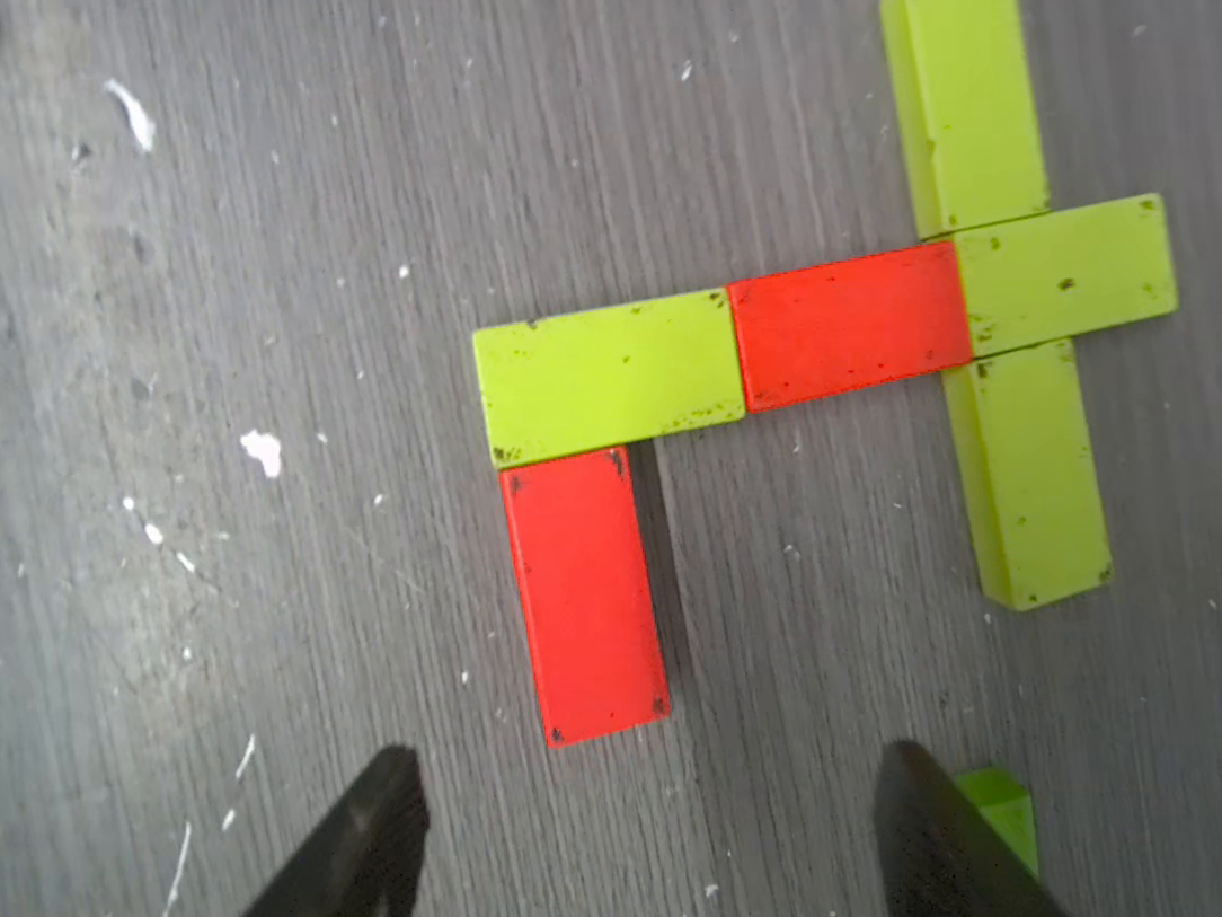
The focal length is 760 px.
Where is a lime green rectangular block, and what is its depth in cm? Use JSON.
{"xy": [631, 372], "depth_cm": 17.1}
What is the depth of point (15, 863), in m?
0.17
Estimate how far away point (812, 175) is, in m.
0.20
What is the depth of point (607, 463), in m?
0.17
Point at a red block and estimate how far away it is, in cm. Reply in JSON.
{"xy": [850, 325], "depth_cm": 17.9}
